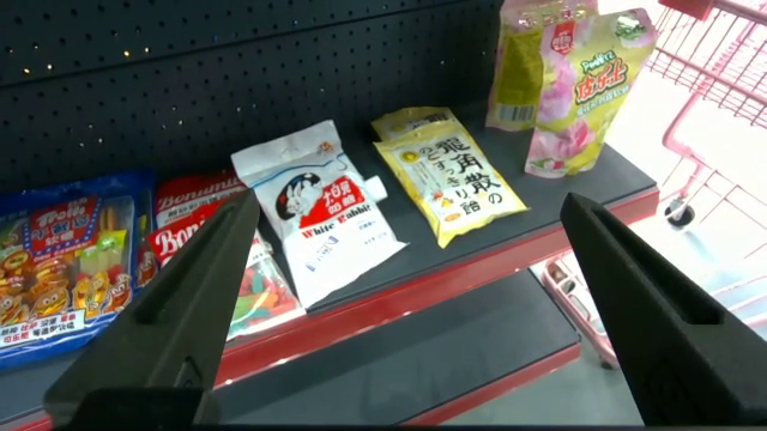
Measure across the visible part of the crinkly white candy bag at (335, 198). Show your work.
Physical size ≈ 13.7 cm
Edge pixels: (275, 228), (373, 180)
Size in pixels = √((373 - 275)² + (228 - 180)²) = 109 px
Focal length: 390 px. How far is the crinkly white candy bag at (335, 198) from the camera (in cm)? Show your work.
Depth = focal length × physical size / size in pixels = 390 × 13.7 / 109 = 49.0 cm
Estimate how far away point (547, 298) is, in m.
0.859
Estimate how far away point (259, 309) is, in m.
0.401
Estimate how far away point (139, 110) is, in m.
0.471
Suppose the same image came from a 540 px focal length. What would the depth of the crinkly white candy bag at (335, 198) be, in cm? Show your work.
Depth = focal length × physical size / size in pixels = 540 × 13.7 / 109 = 67.9 cm
